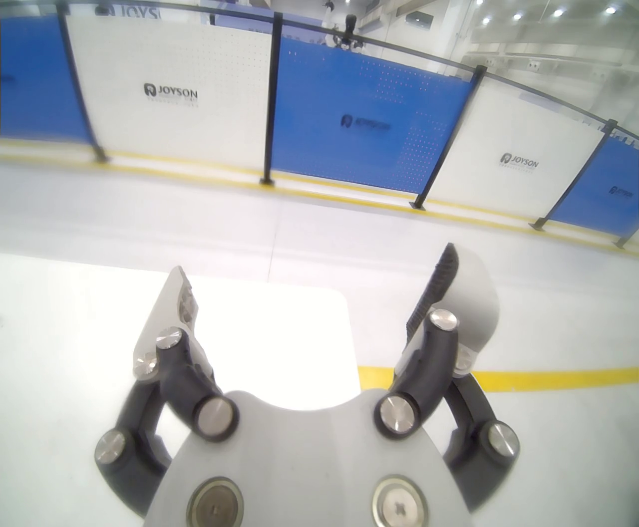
Q1. Tell me by how much pixel (351, 114) is farther from the camera than pixel (122, 246).
A: 1.09 meters B: 0.50 meters
A1. B

Q2. Which of the two, pixel (333, 49) or pixel (531, 360), is further from the camera?
A: pixel (333, 49) B: pixel (531, 360)
A2. A

Q3. From the camera's viewpoint, is pixel (496, 162) closer in than pixel (221, 217)?
A: No B: Yes
A3. A

Q4. Along the viewing direction, how far away is pixel (252, 139)?
A: 3.83 meters B: 1.95 meters C: 2.74 meters
A4. B

Q5. Could you tell me how far apart pixel (351, 114) and pixel (531, 360) really are?
A: 0.99 meters B: 1.97 meters
A5. B

